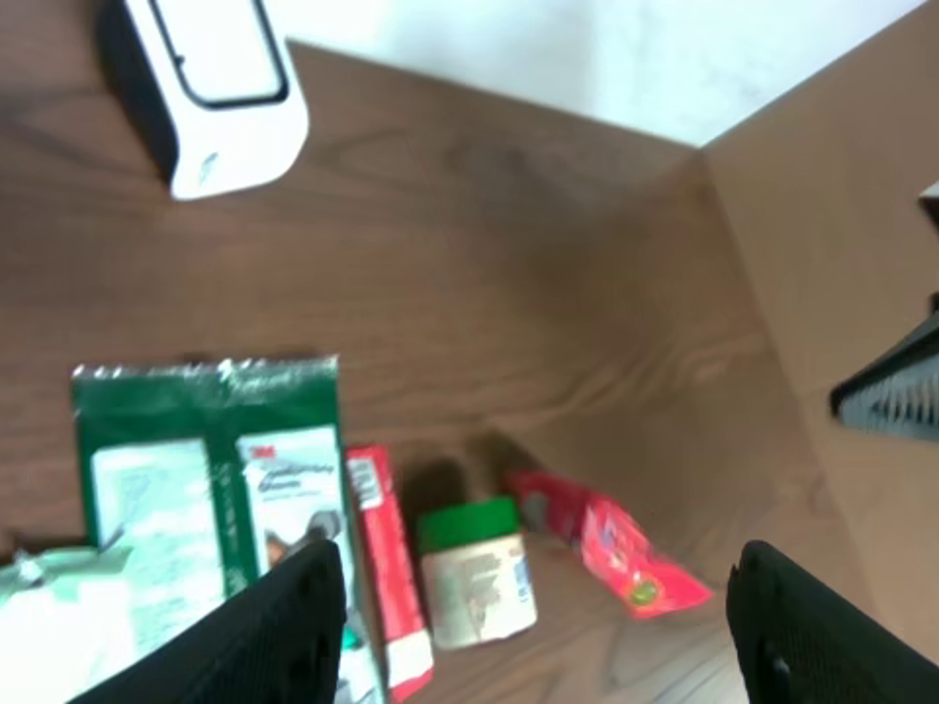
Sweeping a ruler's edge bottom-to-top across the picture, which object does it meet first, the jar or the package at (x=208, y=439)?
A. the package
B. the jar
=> B
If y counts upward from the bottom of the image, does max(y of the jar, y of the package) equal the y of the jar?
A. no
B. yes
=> A
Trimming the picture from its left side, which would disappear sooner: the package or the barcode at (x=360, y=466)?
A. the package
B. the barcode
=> A
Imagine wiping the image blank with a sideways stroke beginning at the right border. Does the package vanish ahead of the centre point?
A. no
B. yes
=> A
